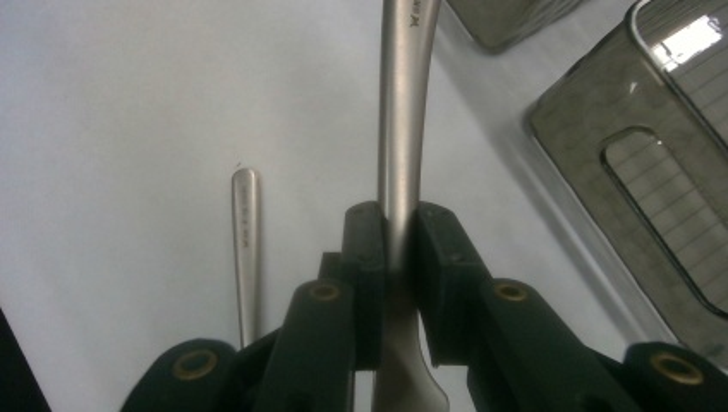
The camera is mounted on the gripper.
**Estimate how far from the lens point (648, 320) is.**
182 millimeters

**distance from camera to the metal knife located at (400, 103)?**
85 millimeters

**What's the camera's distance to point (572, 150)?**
171 millimeters

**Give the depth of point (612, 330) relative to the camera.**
180 millimeters

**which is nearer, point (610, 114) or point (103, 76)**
point (610, 114)

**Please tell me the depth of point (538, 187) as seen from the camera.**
189 millimeters

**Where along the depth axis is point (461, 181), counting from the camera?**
188 millimeters

